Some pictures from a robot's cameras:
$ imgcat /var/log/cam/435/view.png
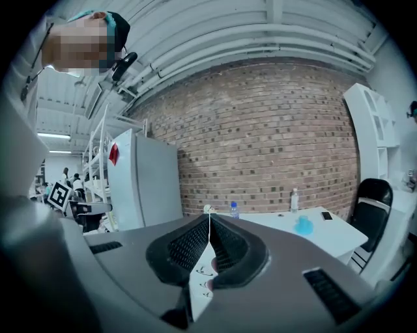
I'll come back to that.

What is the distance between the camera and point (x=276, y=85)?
726 mm
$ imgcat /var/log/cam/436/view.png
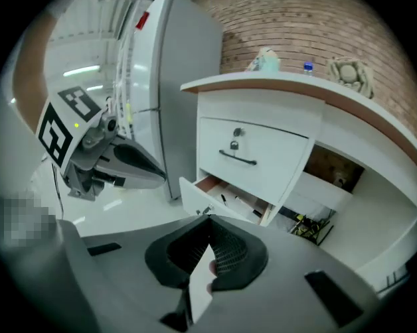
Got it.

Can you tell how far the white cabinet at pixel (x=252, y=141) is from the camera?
229 mm
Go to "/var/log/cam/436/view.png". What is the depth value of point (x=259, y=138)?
213 mm
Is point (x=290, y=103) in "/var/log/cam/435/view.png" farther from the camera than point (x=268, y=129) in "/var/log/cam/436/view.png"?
yes
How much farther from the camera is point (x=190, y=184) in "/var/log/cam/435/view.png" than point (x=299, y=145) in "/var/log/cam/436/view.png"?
911 mm
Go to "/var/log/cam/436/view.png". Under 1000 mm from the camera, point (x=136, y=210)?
yes
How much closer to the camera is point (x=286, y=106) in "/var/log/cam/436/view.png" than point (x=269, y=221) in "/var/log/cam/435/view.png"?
506 mm
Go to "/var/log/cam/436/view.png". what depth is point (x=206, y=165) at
367 mm
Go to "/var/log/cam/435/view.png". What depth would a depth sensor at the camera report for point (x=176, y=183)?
1003 mm
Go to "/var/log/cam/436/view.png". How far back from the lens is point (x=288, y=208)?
706 mm
